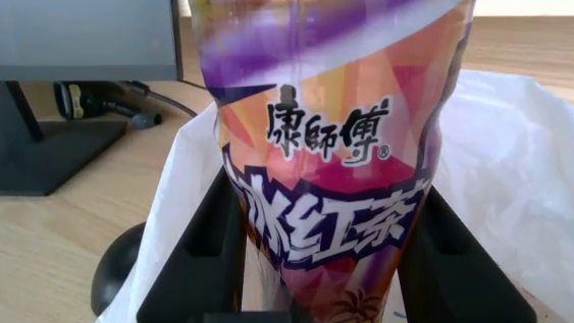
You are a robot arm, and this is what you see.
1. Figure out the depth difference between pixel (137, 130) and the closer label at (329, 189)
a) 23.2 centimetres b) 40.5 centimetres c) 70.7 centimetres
b)
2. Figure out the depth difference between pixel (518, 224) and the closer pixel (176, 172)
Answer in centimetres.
2.7 centimetres.
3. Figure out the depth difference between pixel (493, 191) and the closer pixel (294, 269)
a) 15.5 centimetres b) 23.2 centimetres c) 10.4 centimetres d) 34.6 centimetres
c)
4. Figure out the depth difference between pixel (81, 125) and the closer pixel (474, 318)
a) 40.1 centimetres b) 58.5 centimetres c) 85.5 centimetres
a)
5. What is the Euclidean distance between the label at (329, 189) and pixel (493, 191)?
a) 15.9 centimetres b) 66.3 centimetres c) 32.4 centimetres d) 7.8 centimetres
a)
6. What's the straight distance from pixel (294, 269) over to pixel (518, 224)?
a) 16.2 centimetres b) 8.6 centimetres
a)
